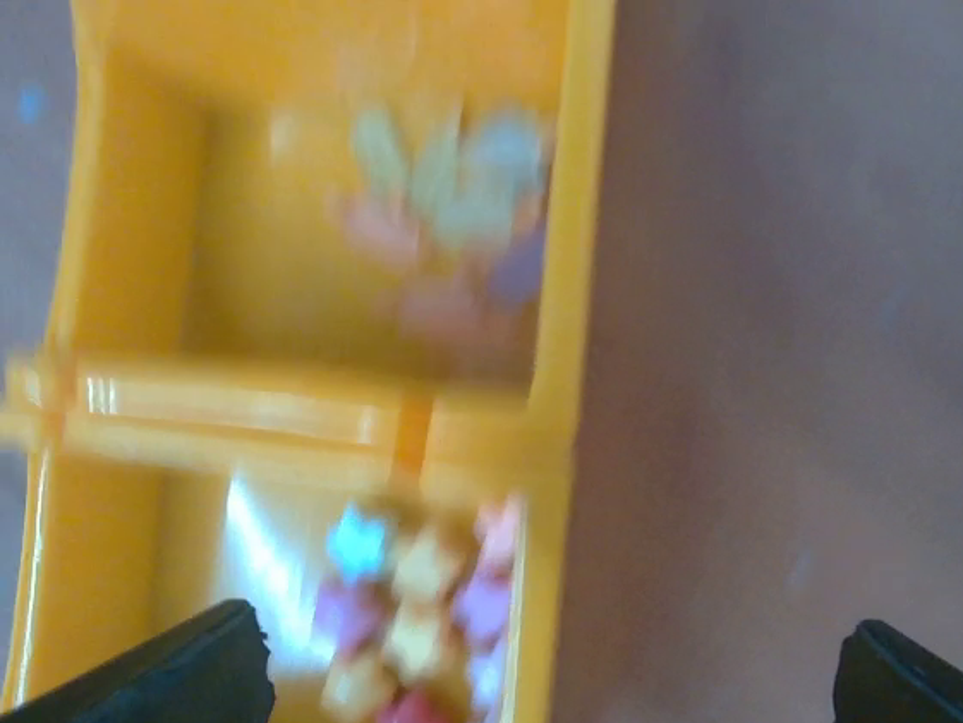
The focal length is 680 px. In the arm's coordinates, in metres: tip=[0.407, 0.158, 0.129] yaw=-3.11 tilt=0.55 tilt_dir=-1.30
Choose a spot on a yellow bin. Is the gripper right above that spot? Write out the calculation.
Yellow bin: at (218, 394)
Where the gripper would land: (615, 549)
Error right in the picture: about -0.087 m
Error up in the picture: about 0.043 m
Picture right, in the arm's axes = (cos(yaw), sin(yaw)) = (cos(-3.11), sin(-3.11)) = (-1.000, -0.032)
Picture up, in the arm's axes = (-sin(yaw), cos(yaw)) = (0.032, -1.000)
Move = error right * picture right + error up * picture up = -0.087 * (-1.000, -0.032) + 0.043 * (0.032, -1.000) = (0.088, -0.040) m
New position = tip + move = (0.407, 0.158) + (0.088, -0.040) = (0.495, 0.118) m
Distance to move = sqrt(0.088^2 + (-0.040)^2) = 0.097 m
Lined up (within 0.02 m)? 0.097 >= 0.02, so no
